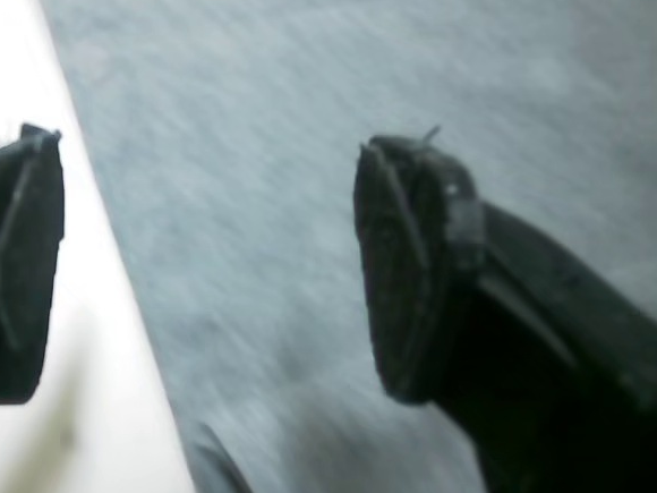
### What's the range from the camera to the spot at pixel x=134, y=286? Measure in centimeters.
Estimated at 21.7 cm.

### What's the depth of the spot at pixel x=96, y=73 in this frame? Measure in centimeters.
Depth: 22.4 cm.

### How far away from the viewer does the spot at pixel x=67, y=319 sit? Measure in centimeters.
Maybe 20.7 cm.

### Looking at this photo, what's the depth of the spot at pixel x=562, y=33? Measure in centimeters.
Estimated at 29.9 cm.

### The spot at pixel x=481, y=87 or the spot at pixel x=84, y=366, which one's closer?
The spot at pixel x=84, y=366.

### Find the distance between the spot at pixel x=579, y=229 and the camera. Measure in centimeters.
Estimated at 28.4 cm.

